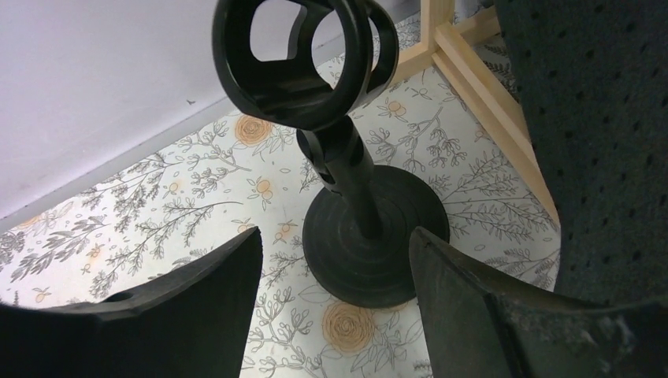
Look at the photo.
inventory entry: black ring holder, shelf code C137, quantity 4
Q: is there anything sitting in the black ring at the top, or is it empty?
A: the black ring is empty.
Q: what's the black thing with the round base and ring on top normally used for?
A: holding something up
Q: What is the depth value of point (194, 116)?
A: Maybe 14 in.
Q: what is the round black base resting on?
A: a surface with a floral pattern
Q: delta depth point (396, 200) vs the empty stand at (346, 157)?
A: Point (396, 200) sits 5 in further back.
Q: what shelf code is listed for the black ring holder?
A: C137
